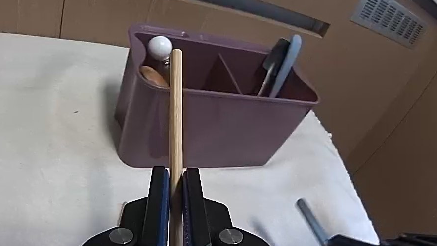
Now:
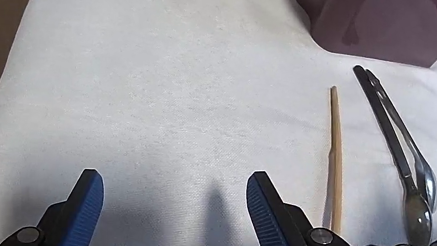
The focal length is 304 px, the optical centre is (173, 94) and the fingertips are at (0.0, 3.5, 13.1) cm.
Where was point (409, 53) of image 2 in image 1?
[233, 157]
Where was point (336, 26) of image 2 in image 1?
[138, 145]
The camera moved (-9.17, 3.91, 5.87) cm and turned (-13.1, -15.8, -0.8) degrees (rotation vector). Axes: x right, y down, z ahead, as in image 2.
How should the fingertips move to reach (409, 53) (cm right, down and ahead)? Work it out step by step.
Match in image 1: (233, 157)
Lens distortion: too large to triangulate
Depth ≈ 23.0 cm
Right of the camera ≈ 23.1 cm
Down from the camera ≈ -4.1 cm
From the fingertips = (right, down, depth) − fingertips = (23.1, -4.1, 23.0) − (0.0, 3.5, 13.1) = (23.1, -7.6, 9.9) cm
Between the fingers? no
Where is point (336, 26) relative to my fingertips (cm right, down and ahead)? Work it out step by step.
Match in image 1: (138, 145)
Lens distortion: too large to triangulate
Depth ≈ 21.5 cm
Right of the camera ≈ 13.1 cm
Down from the camera ≈ -5.5 cm
From the fingertips = (right, down, depth) − fingertips = (13.1, -5.5, 21.5) − (0.0, 3.5, 13.1) = (13.1, -9.0, 8.4) cm
Between the fingers? no
